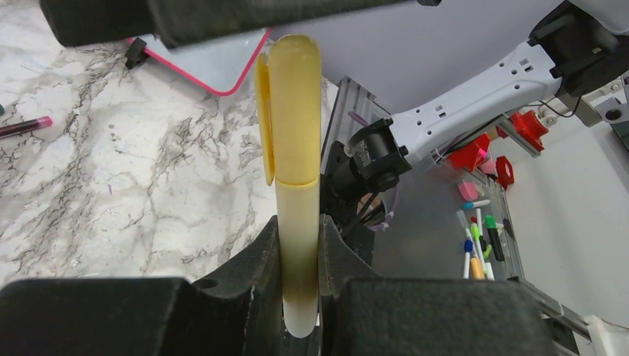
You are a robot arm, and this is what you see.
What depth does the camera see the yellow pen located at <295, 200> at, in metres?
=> 0.103
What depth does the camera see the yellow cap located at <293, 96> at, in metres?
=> 0.086
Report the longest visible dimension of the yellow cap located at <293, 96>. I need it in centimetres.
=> 4.2
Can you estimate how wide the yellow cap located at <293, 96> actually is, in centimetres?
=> 1.9
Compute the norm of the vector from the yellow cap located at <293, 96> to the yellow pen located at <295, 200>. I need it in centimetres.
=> 3.3
